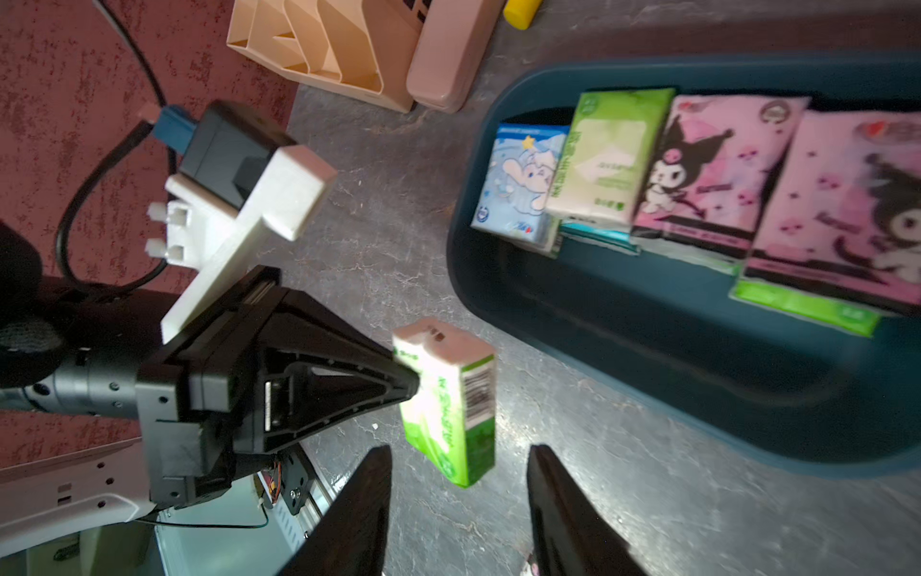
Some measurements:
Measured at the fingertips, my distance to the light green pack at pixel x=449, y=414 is 0.061 metres.
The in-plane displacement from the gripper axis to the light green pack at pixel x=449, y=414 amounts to 0.004 metres to the left and 0.035 metres down.
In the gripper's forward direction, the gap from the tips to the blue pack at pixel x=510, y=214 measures 0.156 metres.
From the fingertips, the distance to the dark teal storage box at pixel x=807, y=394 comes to 0.206 metres.
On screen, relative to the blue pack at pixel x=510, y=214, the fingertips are lower.
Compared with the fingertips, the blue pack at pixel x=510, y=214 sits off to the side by 0.036 metres to the right.
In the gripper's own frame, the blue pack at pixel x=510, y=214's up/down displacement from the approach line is 0.027 metres up.
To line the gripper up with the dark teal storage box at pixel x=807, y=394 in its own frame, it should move 0.189 metres to the right and 0.041 metres down.
